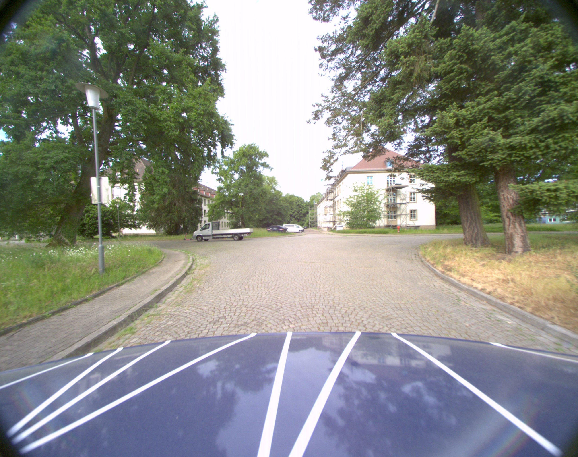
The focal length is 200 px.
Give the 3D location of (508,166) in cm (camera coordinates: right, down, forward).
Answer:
(595, -176, 554)

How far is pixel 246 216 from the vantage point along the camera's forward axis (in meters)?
48.1

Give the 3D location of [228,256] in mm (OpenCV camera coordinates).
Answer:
(-3600, 1481, 11829)

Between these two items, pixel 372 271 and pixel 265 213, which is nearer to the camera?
pixel 372 271

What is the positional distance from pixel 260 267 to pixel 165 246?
1596cm

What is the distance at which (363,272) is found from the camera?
24.0ft

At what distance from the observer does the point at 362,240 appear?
68.6 ft

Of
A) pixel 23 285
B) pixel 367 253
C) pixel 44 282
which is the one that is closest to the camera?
pixel 23 285

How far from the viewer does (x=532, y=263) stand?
19.2 ft

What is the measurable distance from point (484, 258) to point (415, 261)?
2.56m

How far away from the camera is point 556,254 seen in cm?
584

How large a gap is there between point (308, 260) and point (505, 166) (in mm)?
7305

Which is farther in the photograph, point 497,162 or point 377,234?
point 377,234

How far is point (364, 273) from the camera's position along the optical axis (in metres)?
7.18

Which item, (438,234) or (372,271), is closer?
(372,271)

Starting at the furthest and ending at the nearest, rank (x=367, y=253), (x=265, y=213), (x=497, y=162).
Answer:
(x=265, y=213) > (x=367, y=253) > (x=497, y=162)

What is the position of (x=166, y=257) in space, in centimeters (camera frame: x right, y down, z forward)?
(-716, 154, 1175)

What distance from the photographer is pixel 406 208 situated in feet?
131

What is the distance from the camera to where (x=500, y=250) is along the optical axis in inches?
320

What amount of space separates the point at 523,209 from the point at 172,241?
32.2 m

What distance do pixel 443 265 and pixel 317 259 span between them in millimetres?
4891

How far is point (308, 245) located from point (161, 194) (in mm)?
11189

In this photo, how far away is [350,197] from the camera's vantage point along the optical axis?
36.6m
